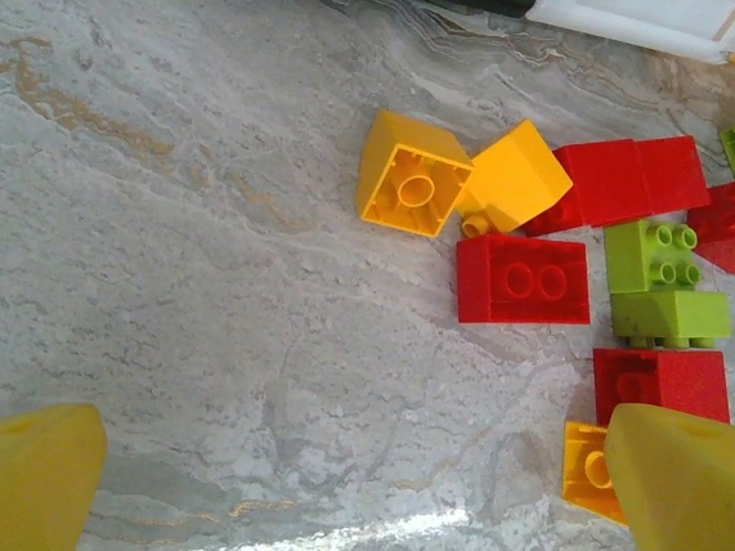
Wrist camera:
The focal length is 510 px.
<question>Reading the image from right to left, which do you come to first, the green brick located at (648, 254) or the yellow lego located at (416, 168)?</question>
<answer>the green brick</answer>
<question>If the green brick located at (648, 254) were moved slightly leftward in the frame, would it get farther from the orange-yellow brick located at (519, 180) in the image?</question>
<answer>no</answer>
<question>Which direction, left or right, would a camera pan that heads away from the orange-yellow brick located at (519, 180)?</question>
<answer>left</answer>
